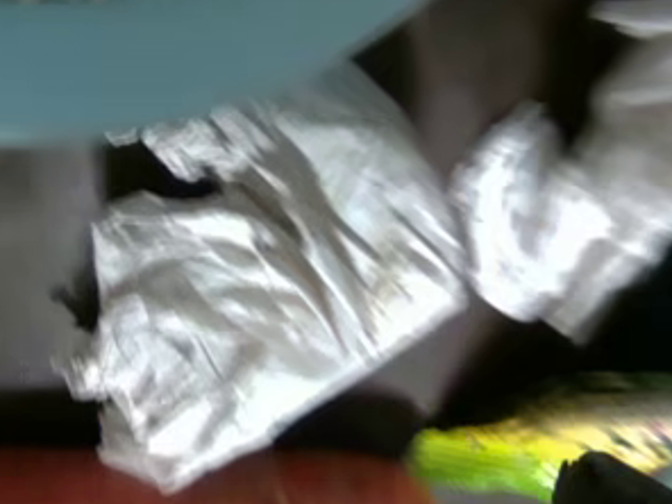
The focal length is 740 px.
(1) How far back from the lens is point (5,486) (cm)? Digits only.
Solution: 13.7
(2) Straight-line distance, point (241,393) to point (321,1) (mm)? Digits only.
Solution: 70
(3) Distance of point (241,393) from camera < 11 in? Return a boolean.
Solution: true
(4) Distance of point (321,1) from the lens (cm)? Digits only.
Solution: 7.8
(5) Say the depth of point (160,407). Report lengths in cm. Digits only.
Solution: 12.3
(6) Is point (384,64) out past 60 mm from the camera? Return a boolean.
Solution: true
